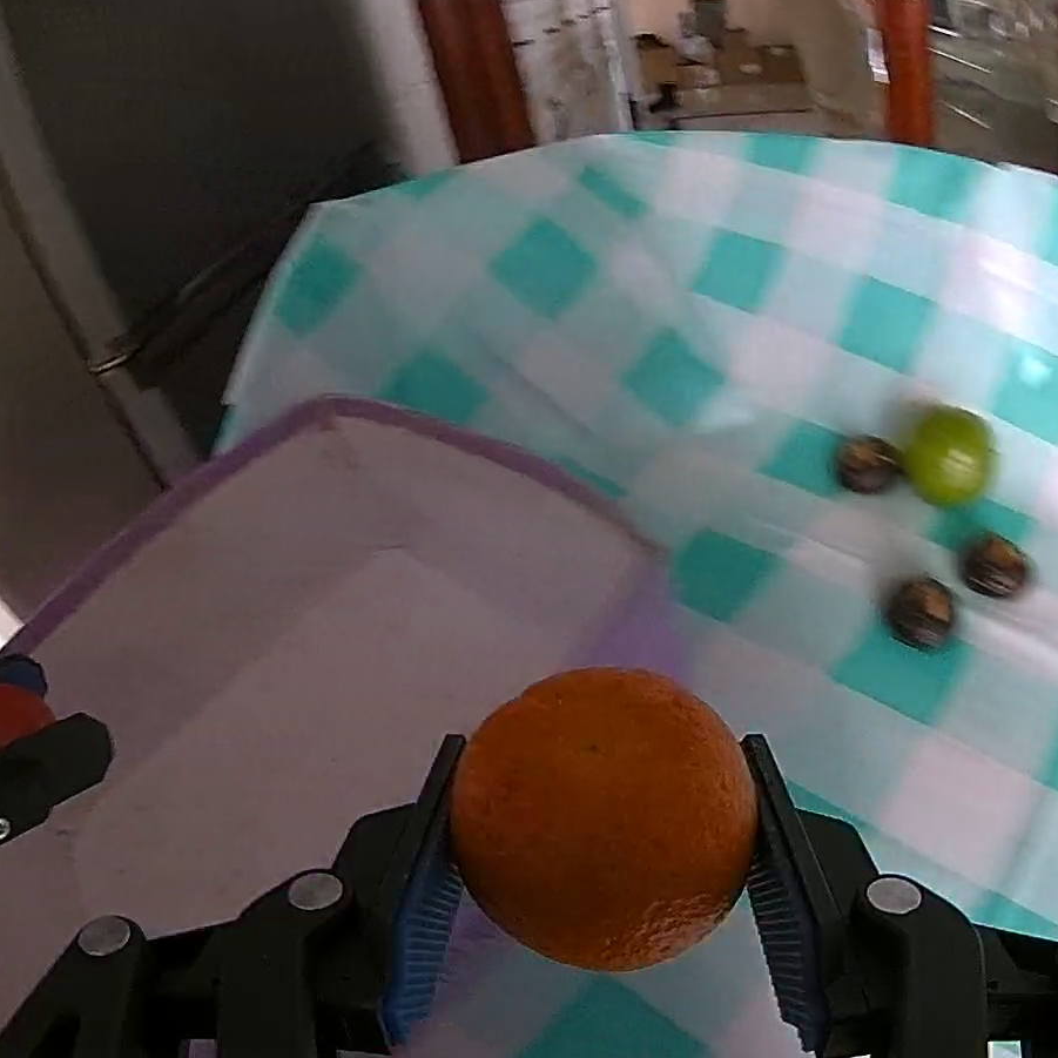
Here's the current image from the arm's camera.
Is the orange @ (x=601, y=803) narrow enough to fit between fingers that open to 20mm?
(a) Yes (b) No
(b) No
For moving the teal-and-white checked cloth @ (x=673, y=316) to the orange @ (x=601, y=803), state the direction in the image: up or down.
(a) up (b) down
(b) down
to bring the orange @ (x=601, y=803) to the teal-and-white checked cloth @ (x=673, y=316), closer to camera or farther from camera?
(a) farther (b) closer
(a) farther
